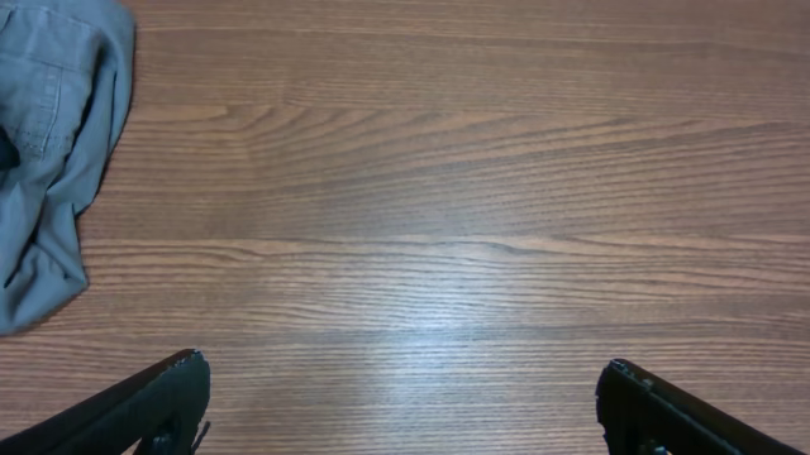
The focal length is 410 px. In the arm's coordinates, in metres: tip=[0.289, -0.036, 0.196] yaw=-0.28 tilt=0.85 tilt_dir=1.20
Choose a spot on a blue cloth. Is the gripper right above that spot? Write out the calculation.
Blue cloth: pixel (66, 37)
Where the gripper would land: (374, 387)
Offset right in the picture ≈ -0.238 m
Offset up in the picture ≈ 0.237 m
Picture right, in the arm's axes = (cos(yaw), sin(yaw)) = (cos(-0.28), sin(-0.28)) = (0.961, -0.276)
Picture up, in the arm's axes = (-sin(yaw), cos(yaw)) = (0.276, 0.961)
Move = offset right × picture right + offset up × picture up = -0.238 × (0.961, -0.276) + 0.237 × (0.276, 0.961) = (-0.163, 0.293) m
Target = tip + move = (0.289, -0.036) + (-0.163, 0.293) = (0.126, 0.257) m
Length of the move = √((-0.163)² + 0.293²) = 0.335 m
Lined up (within 0.02 m)? 0.335 ≥ 0.02, so no
